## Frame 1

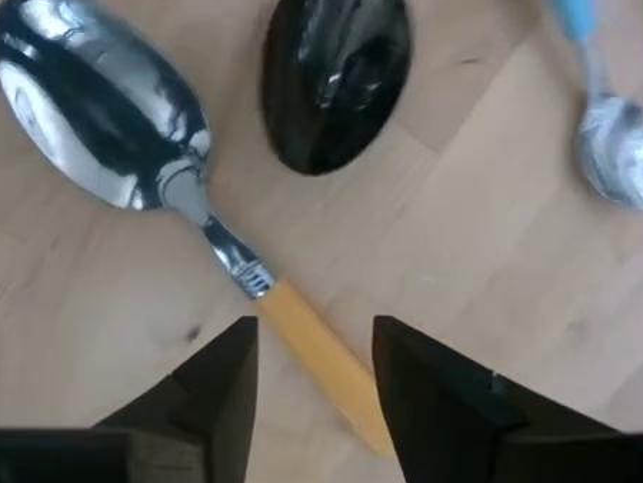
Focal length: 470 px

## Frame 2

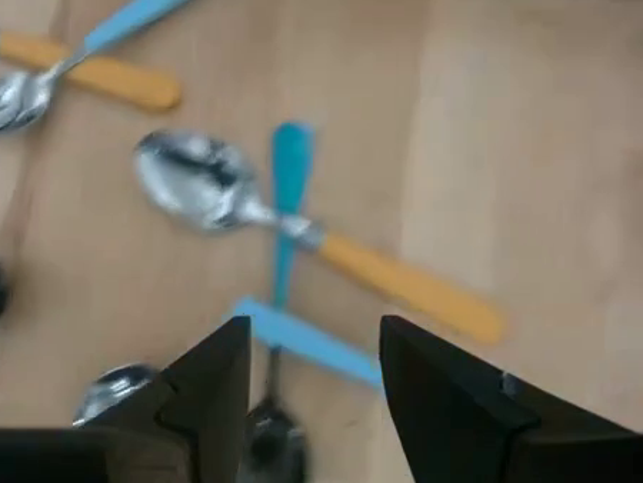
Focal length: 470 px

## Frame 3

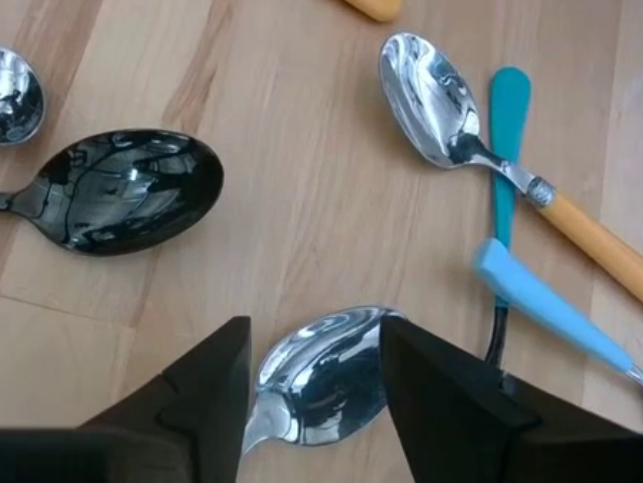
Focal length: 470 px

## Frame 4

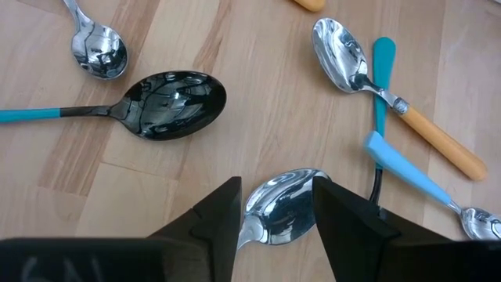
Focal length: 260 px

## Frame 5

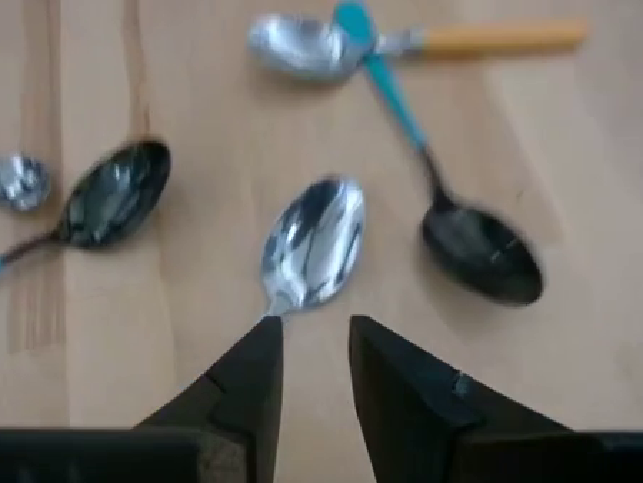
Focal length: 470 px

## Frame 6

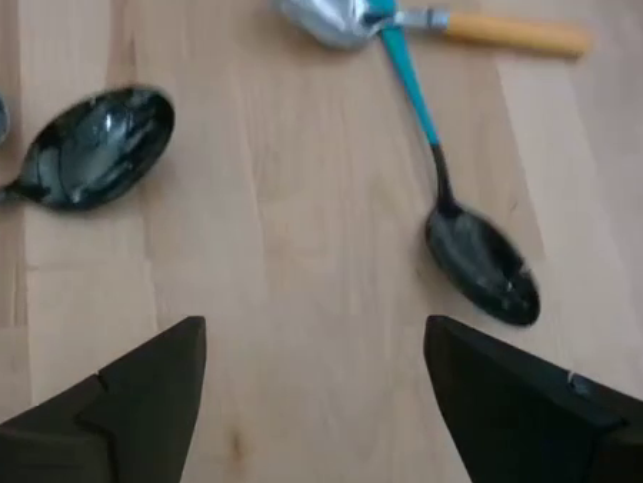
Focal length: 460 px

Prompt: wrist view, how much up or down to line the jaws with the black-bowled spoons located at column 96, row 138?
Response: up 4 centimeters

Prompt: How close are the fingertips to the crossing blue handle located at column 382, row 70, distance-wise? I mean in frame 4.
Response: 16 centimeters

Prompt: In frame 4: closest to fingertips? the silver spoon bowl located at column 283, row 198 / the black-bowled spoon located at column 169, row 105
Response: the silver spoon bowl

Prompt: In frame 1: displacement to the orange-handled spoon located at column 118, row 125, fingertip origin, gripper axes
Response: left 5 centimeters, then up 5 centimeters, then forward 2 centimeters

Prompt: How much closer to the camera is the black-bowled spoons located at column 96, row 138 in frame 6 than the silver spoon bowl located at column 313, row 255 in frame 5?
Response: 3 centimeters

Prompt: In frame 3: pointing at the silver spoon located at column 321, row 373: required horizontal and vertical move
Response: right 1 centimeter, then down 4 centimeters

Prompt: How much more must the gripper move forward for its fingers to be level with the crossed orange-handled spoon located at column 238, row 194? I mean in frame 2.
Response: 12 centimeters

